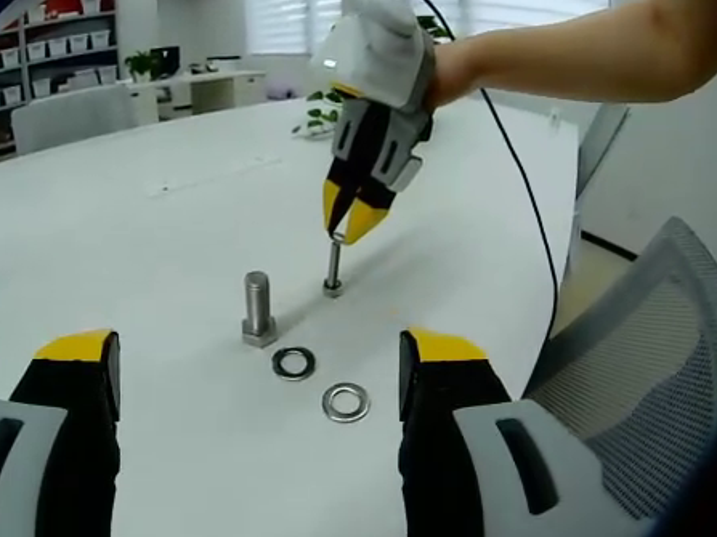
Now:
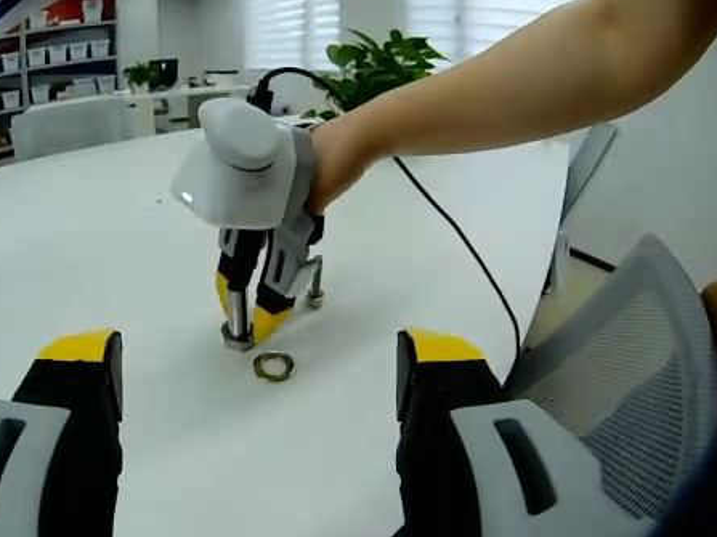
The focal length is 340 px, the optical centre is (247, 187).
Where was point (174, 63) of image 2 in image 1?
[175, 50]
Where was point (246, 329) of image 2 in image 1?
[266, 323]
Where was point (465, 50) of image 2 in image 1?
[471, 29]
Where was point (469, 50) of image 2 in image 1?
[474, 29]
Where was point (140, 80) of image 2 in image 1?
[142, 69]
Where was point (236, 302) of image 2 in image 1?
[255, 296]
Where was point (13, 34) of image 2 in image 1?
[12, 29]
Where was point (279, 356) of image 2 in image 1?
[299, 351]
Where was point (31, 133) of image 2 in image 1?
[33, 127]
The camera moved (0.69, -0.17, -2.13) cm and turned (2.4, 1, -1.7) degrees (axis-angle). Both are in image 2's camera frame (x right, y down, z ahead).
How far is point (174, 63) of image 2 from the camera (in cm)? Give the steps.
Same point in image 1: (175, 50)
Lens distortion: too large to triangulate
Estimated depth ≈ 297.4 cm
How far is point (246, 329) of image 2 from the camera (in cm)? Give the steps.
Same point in image 1: (266, 323)
Lens distortion: too large to triangulate
Estimated depth ≈ 28.4 cm
